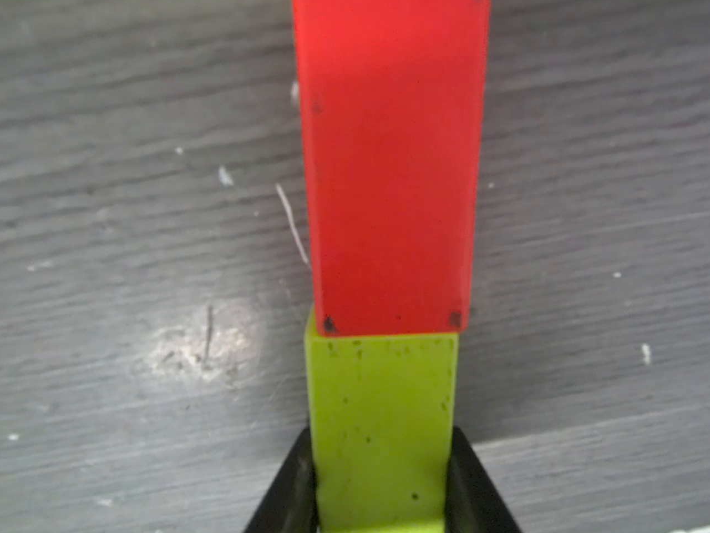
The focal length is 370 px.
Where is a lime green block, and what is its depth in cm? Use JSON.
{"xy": [379, 380], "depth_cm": 7.2}
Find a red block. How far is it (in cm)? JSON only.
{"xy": [408, 239], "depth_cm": 6.3}
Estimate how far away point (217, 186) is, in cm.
7.5
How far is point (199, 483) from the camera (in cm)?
9.7
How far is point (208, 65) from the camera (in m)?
0.068
